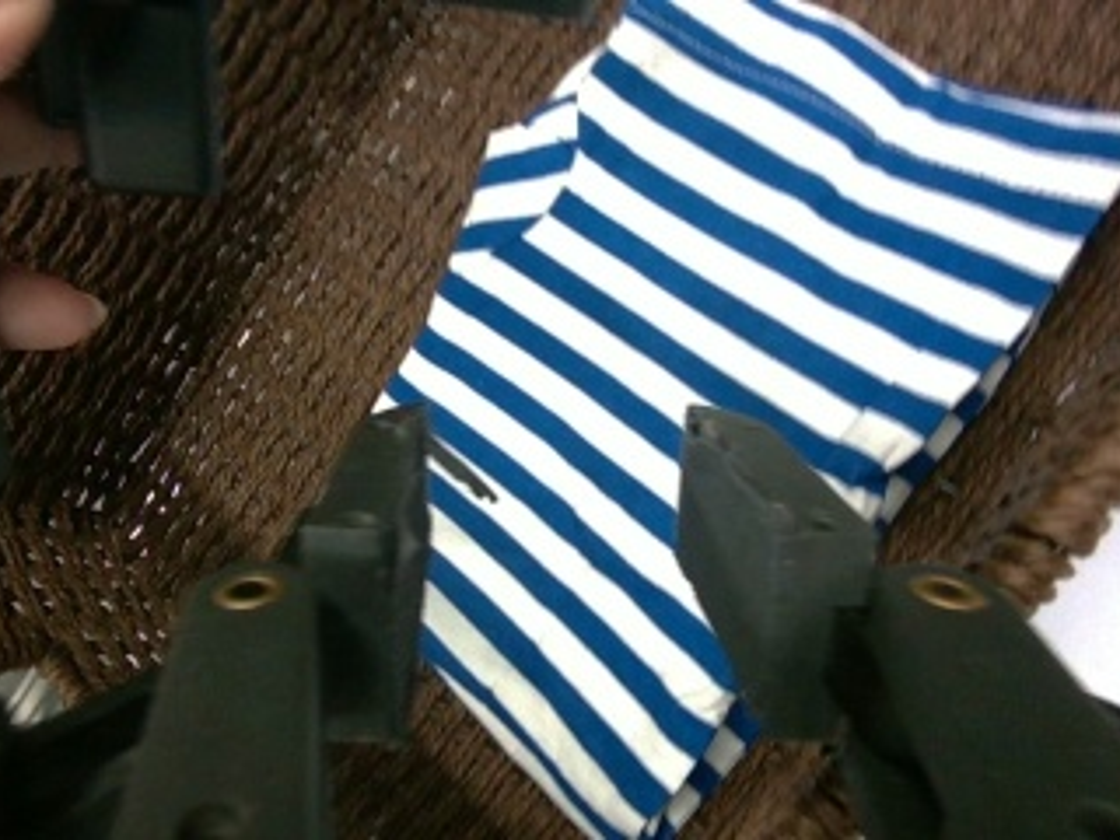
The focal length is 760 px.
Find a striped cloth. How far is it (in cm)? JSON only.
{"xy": [778, 225], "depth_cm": 19.3}
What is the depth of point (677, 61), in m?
0.20
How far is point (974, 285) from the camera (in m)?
0.17
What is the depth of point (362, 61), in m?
0.29
